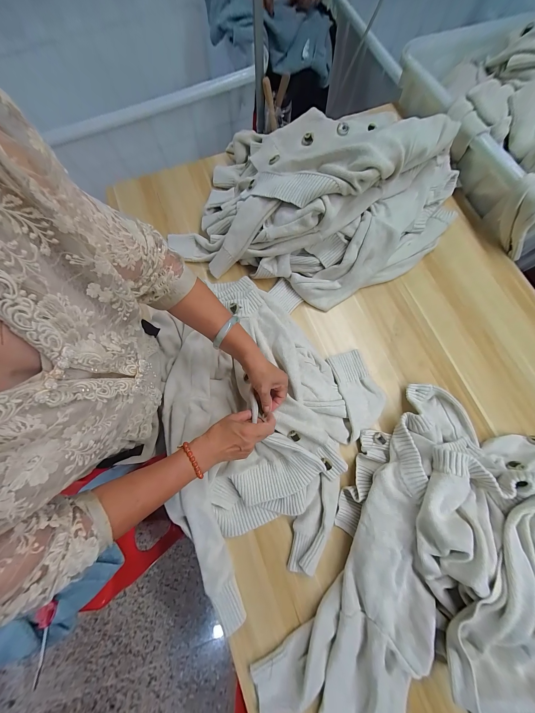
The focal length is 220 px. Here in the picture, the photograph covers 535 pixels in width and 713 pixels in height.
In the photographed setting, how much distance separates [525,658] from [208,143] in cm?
150.3

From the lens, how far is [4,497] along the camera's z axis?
7.32 inches

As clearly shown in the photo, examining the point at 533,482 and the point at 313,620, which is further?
the point at 313,620

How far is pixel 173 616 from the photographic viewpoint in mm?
1009

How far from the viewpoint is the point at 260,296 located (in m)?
0.550

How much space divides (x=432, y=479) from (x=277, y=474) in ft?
0.943

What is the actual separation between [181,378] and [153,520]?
1.020m

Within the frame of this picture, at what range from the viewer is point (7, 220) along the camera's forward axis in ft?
0.563

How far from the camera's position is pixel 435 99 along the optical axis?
703mm

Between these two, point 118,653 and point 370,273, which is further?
point 118,653

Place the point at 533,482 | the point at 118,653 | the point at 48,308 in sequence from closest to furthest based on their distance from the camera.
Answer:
the point at 48,308 < the point at 533,482 < the point at 118,653

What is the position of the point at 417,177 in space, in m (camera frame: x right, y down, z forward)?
(0.384, -0.460, 0.575)

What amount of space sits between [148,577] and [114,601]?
0.162 meters

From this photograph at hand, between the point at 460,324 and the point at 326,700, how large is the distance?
84.6 cm

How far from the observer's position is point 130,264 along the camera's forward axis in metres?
0.285

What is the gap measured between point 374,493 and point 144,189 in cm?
99.2

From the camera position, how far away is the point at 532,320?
0.589 metres

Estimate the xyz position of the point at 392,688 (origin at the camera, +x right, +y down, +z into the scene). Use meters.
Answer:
(0.226, 0.602, 0.407)

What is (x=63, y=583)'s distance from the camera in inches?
9.98

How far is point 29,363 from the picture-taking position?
21.8 centimetres

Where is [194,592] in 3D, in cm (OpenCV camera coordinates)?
(-33.4, 108.4, 103.1)

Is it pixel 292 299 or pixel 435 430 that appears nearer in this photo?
pixel 435 430

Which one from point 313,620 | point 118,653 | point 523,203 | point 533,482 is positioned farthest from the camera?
point 118,653
